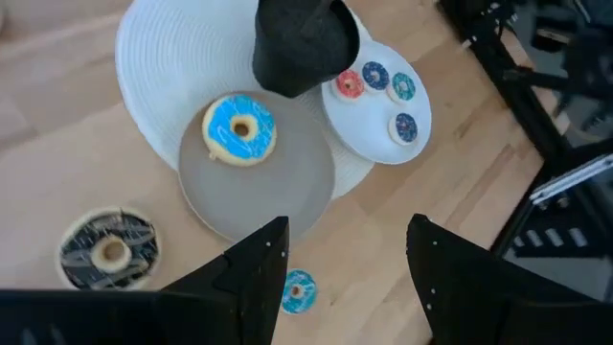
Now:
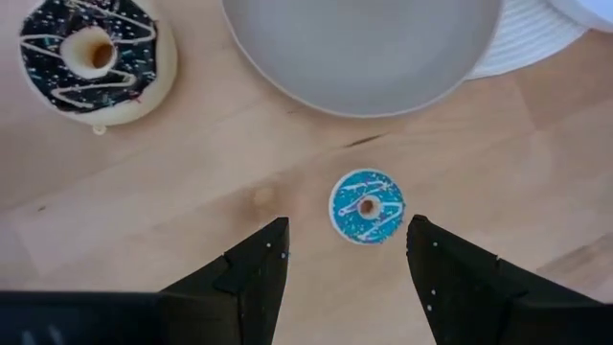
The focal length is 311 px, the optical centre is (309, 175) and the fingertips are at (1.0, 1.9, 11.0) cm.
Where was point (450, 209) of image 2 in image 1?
[340, 275]
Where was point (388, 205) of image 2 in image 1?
[307, 286]
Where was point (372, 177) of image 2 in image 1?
[295, 274]
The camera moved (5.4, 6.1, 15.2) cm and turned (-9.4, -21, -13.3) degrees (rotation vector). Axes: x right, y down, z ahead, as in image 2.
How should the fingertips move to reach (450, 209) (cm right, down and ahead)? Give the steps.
In image 1: (340, 275)
Lens distortion: small
Corrected for the turn = (340, 275) rotated by (9.4, 21, 13.3) degrees = (440, 246)
Disparity in y = 246 − 209 = 37 px
Pixels from centre = 246 − 175 = 71 px
Depth = (focal length × move down − pixels from centre × move ahead) ÷ disparity = (311 × 6.1 − 71 × 15.2) ÷ 37 = (1897.1 − 1079.2) ÷ 37 = 817.9 ÷ 37 = 22.1 cm
Right of the camera = (x − centre x) × depth ÷ focal length = (450 − 309) × 22.1 ÷ 311 = 10.0 cm
Down from the camera = (y − centre y) × depth ÷ focal length = (209 − 175) × 22.1 ÷ 311 = 2.4 cm
From the fingertips = (right, down, depth) − fingertips = (10.0, 2.4, 22.1) − (1.0, 1.9, 11.0) = (9.0, 0.5, 11.1) cm
If I closed now, would that point be between the fingertips? no
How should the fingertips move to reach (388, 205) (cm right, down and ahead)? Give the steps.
In image 1: (307, 286)
Lens distortion: small
Corrected for the turn = (307, 286) rotated by (9.4, 21, 13.3) degrees = (402, 245)
Disparity in y = 245 − 205 = 40 px
Pixels from centre = 245 − 175 = 70 px
Depth = (focal length × move down − pixels from centre × move ahead) ÷ disparity = (311 × 6.1 − 70 × 15.2) ÷ 40 = (1897.1 − 1064) ÷ 40 = 833.1 ÷ 40 = 20.8 cm
Right of the camera = (x − centre x) × depth ÷ focal length = (388 − 309) × 20.8 ÷ 311 = 5.3 cm
Down from the camera = (y − centre y) × depth ÷ focal length = (205 − 175) × 20.8 ÷ 311 = 2.0 cm
From the fingertips = (right, down, depth) − fingertips = (5.3, 2.0, 20.8) − (1.0, 1.9, 11.0) = (4.3, 0.1, 9.8) cm
If I closed now, would that point be between the fingertips? no
